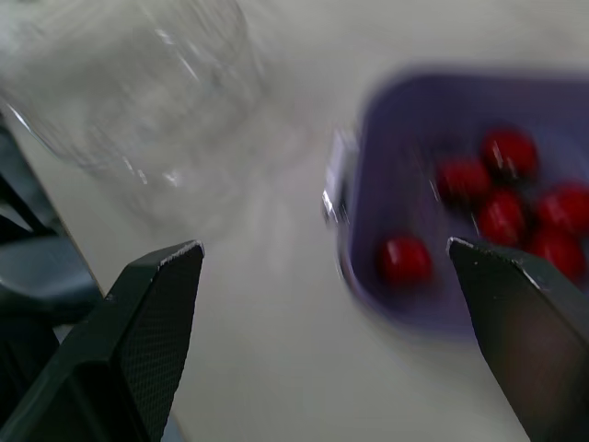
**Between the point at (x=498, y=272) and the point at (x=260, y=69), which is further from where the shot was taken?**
the point at (x=260, y=69)

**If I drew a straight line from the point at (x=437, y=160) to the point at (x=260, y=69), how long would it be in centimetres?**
about 17.4 cm

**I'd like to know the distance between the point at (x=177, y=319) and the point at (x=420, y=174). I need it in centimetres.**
about 18.5 cm

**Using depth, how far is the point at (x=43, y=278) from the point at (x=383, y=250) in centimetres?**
about 40.0 cm

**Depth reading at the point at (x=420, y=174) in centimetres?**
about 22.3 cm

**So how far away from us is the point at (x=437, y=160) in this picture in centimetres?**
about 22.2 cm

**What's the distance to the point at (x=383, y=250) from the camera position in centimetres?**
about 19.7 cm

